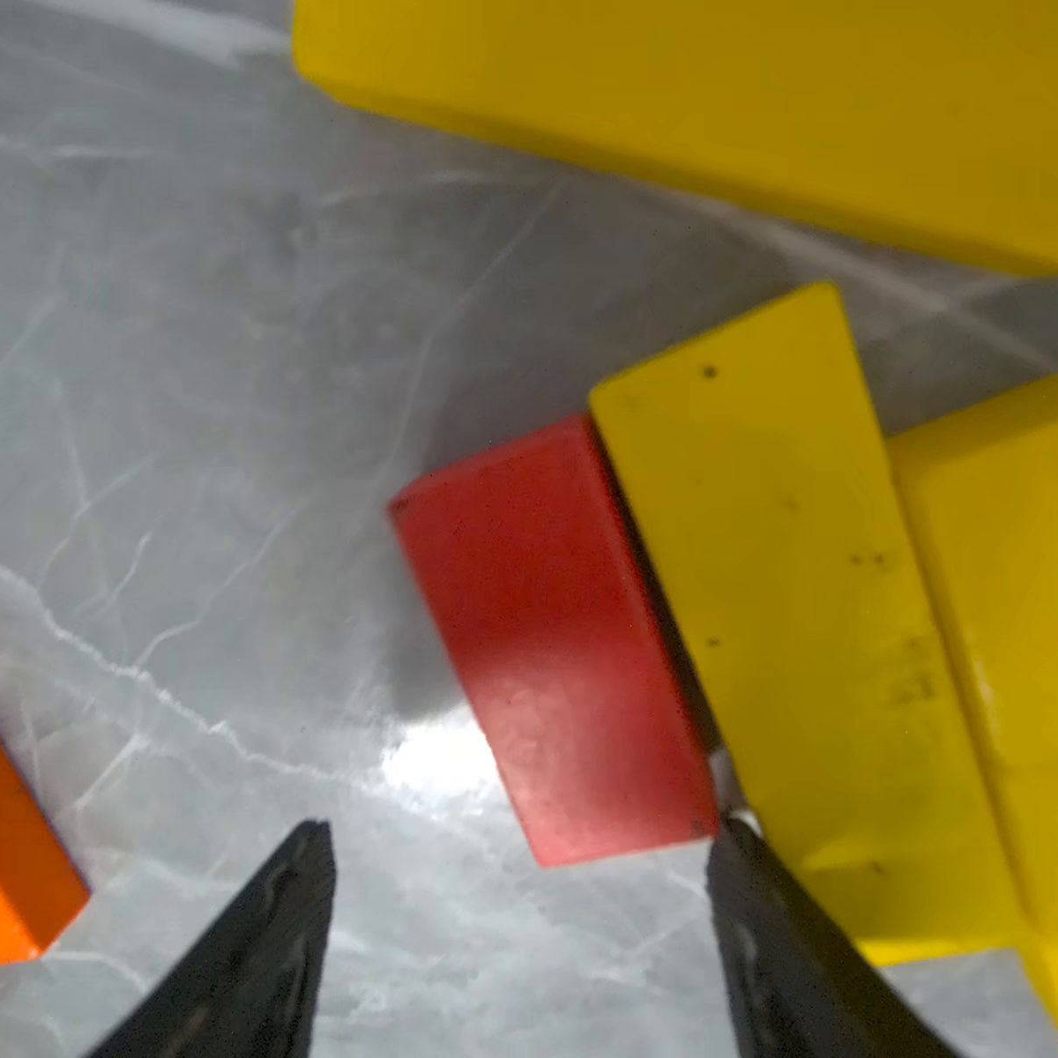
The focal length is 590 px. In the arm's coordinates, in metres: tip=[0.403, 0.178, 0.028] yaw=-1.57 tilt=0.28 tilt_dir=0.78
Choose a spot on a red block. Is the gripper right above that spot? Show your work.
Red block: pixel (548, 633)
Where the gripper would land: (515, 789)
Gap right in the picture ≈ 0.007 m
Gap up in the picture ≈ 0.039 m
Picture right, in the arm's axes = (cos(yaw), sin(yaw)) = (cos(-1.57), sin(-1.57)) = (0.001, -1.000)
Picture up, in the arm's axes = (-sin(yaw), cos(yaw)) = (1.000, 0.001)
Move = gap right * picture right + gap up * picture up = 0.007 * (0.001, -1.000) + 0.039 * (1.000, 0.001) = (0.039, -0.007) m
Target = tip + move = (0.403, 0.178) + (0.039, -0.007) = (0.442, 0.171) m
Length of the move = sqrt(0.039^2 + (-0.007)^2) = 0.040 m
Lined up (within 0.02 m)? 0.040 >= 0.02, so no
